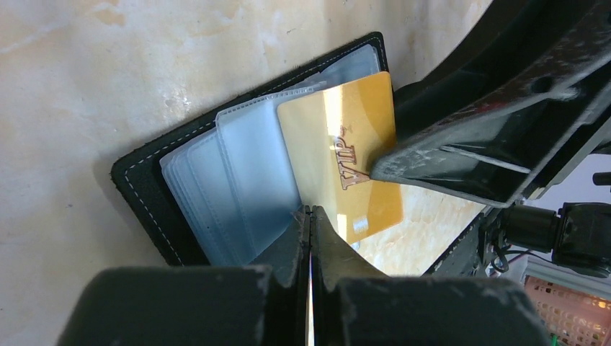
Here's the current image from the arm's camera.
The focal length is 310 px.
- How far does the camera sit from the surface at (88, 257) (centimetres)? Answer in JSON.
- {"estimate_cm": 9.5}
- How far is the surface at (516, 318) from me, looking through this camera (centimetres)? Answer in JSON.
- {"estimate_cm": 3.1}
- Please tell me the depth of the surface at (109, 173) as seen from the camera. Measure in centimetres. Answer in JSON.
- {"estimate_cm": 9.6}
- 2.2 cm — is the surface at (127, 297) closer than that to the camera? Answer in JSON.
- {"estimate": false}
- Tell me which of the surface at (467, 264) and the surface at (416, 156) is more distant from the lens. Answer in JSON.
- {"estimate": "surface at (467, 264)"}
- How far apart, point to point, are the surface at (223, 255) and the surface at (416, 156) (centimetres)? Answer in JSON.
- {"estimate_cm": 9.5}
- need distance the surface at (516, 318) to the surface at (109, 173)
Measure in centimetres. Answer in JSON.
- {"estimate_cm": 10.7}
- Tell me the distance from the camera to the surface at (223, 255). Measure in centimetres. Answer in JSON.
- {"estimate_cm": 12.0}
